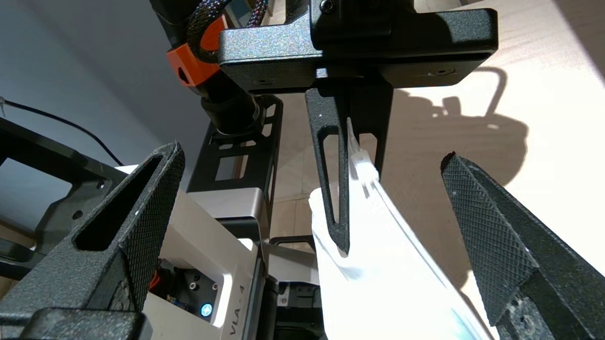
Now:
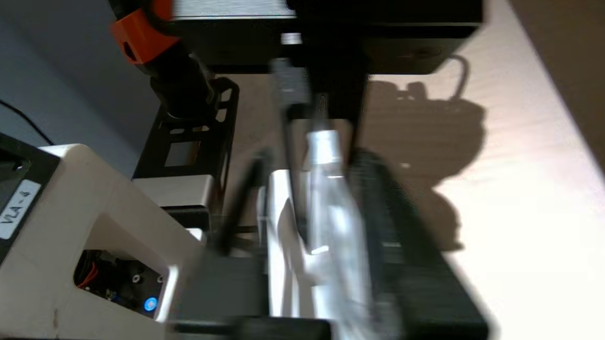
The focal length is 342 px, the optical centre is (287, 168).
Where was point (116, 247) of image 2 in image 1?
[177, 256]
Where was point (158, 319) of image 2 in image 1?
[214, 323]
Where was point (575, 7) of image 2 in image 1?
out of view
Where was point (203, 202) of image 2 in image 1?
[253, 213]
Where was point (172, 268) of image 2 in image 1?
[227, 277]
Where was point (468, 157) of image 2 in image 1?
[514, 168]
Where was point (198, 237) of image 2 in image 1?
[249, 247]
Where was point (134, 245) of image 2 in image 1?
[193, 254]
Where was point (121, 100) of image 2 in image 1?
[172, 118]
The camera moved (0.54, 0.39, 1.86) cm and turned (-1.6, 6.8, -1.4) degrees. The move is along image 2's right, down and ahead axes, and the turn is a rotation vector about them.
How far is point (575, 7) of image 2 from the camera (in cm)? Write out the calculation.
Same point in image 1: out of view, so can't triangulate
Depth ~ 30.4 cm
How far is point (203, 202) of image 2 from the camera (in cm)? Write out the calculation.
Same point in image 1: (253, 213)
Lens distortion: small
Without the rotation = (253, 213) rotated by (1.6, -6.8, 1.4) degrees = (211, 203)
Disparity in x = 211 - 203 = 8 px, too small to triangulate
Depth ~ 47.3 cm
